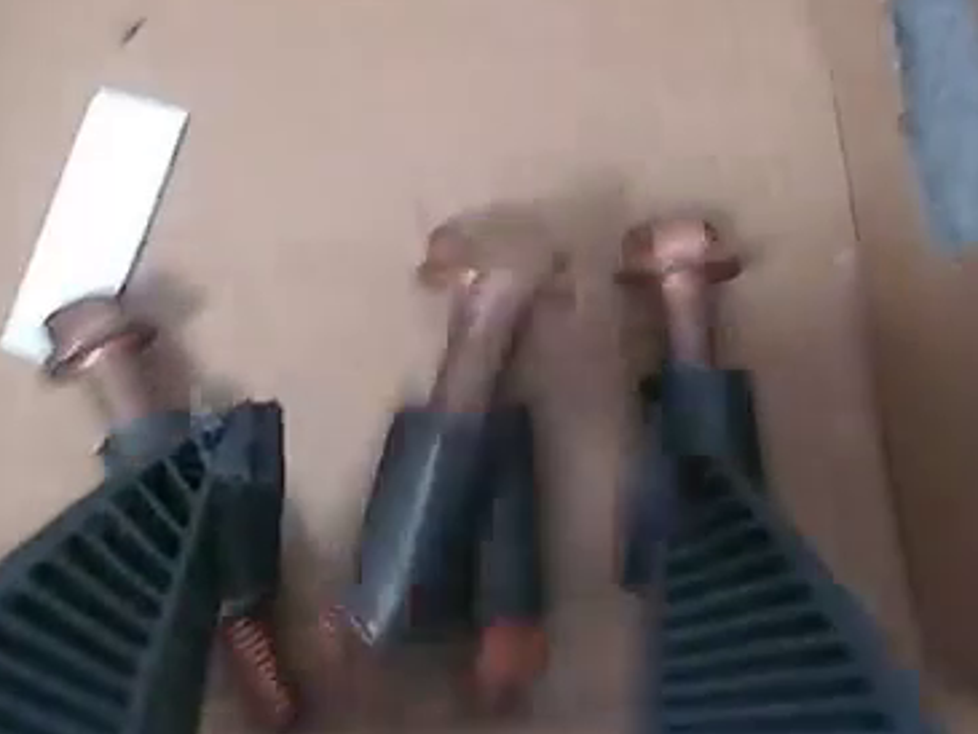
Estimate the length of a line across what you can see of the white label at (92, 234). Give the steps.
Physical size ~ 5.1 cm
Opposite edges: (42, 369), (144, 98)
Size in pixels = sqrt((144 - 42)**2 + (369 - 98)**2) = 290 px
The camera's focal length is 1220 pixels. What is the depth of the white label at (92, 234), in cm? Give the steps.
Depth = focal length * physical size / size in pixels = 1220 * 5.1 / 290 = 21.5 cm
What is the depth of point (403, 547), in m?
0.190
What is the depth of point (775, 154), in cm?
21.4
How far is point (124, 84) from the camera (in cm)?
22.3
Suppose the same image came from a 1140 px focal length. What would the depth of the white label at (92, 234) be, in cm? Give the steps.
Depth = focal length * physical size / size in pixels = 1140 * 5.1 / 290 = 20.0 cm
